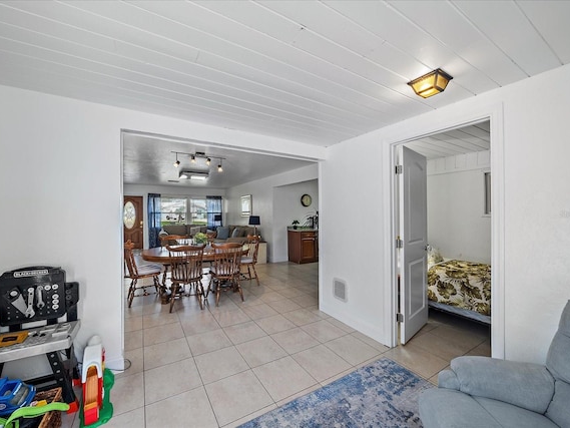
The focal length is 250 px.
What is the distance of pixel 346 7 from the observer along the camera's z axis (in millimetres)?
1066

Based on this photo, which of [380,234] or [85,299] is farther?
[380,234]

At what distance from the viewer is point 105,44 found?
1.26 meters

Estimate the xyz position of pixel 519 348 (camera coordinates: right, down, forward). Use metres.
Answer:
(1.58, 0.91, 1.71)

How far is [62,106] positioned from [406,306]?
358 centimetres

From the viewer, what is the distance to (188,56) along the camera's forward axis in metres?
1.38

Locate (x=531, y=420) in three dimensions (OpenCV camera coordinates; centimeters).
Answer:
(109, 92, 113)

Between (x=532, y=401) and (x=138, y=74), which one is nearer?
(x=532, y=401)

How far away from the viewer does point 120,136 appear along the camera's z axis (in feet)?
6.79

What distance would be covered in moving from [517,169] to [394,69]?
3.60ft

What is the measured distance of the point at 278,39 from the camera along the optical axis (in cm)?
125

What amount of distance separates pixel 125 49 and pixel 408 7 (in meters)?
1.42

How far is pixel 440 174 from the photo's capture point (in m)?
4.45

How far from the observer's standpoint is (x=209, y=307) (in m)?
3.60

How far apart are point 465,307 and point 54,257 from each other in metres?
4.02

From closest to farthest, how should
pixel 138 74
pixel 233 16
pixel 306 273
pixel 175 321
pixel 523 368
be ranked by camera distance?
pixel 233 16 < pixel 523 368 < pixel 138 74 < pixel 175 321 < pixel 306 273

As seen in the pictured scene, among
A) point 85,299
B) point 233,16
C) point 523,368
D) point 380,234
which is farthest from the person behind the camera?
point 380,234

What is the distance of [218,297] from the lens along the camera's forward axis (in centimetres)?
374

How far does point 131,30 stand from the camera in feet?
3.82

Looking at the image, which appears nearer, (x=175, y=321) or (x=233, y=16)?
(x=233, y=16)

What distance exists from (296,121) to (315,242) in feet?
15.6

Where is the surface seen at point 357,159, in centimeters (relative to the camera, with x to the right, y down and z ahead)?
(84, -64, 293)

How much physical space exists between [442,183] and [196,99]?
4307mm
